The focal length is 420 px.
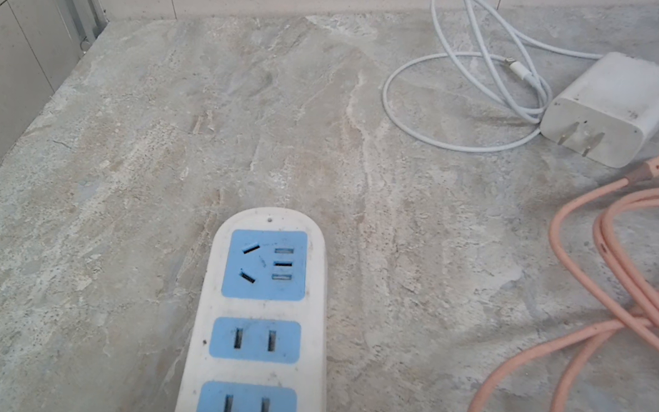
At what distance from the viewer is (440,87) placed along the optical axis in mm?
314

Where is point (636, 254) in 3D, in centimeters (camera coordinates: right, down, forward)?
(13.9, 2.2, 22.5)

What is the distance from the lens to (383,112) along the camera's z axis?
0.296m

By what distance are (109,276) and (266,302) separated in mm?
99

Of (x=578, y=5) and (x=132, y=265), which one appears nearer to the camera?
(x=132, y=265)

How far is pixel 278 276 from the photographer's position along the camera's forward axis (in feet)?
0.571

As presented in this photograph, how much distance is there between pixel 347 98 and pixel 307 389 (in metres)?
0.208

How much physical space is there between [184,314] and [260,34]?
0.853 feet

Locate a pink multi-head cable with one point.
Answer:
(648, 344)

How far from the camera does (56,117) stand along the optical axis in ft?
0.963

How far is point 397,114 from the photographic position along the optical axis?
0.295 meters

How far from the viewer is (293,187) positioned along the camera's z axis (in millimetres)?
250

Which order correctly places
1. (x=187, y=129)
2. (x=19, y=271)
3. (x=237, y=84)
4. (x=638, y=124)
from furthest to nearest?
(x=237, y=84), (x=187, y=129), (x=638, y=124), (x=19, y=271)

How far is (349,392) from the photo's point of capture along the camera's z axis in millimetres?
174

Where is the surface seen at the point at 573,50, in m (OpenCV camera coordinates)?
(0.169, -0.103, 0.343)

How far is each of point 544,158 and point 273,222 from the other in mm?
167

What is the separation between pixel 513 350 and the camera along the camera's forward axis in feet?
0.624

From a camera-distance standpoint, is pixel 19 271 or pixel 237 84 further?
pixel 237 84
